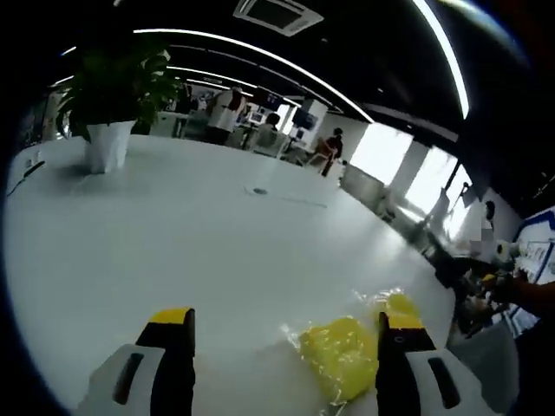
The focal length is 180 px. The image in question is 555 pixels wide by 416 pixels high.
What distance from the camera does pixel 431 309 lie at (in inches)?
12.80

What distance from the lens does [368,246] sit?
1.611 feet

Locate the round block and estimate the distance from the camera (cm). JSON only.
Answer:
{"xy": [397, 304], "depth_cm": 23.3}

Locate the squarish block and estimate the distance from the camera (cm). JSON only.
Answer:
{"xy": [340, 355], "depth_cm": 13.6}

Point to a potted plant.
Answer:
(108, 104)

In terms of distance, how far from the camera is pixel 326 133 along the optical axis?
20.294 feet

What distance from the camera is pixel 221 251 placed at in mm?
254

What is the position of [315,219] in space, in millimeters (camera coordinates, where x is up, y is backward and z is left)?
(18, -496, -76)

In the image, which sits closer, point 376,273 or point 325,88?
point 376,273

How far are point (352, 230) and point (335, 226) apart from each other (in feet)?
0.24

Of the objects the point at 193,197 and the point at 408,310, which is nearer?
the point at 408,310

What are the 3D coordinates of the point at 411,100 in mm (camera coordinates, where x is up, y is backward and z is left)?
(2613, -2444, -2571)

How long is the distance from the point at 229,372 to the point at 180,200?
1.011ft

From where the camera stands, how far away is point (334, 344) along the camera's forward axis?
145mm

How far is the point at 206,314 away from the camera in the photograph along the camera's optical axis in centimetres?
16.5

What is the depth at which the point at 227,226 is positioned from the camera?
311mm

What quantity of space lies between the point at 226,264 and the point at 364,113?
18.305 feet

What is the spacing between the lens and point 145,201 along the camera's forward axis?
0.26m

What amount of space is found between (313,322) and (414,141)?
5489mm

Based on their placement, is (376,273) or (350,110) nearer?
(376,273)
